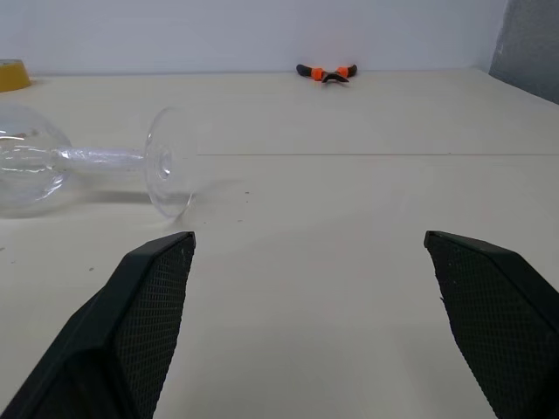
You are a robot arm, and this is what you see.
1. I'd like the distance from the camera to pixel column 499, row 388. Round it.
around 7 cm
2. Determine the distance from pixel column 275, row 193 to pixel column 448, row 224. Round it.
around 12 cm
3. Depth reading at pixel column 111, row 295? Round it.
around 6 cm
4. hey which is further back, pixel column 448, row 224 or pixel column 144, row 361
pixel column 448, row 224
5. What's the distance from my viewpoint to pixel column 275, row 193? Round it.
around 26 cm
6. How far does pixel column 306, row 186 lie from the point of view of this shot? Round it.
around 27 cm
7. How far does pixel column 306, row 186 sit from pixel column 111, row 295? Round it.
around 22 cm
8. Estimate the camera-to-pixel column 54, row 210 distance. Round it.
around 24 cm
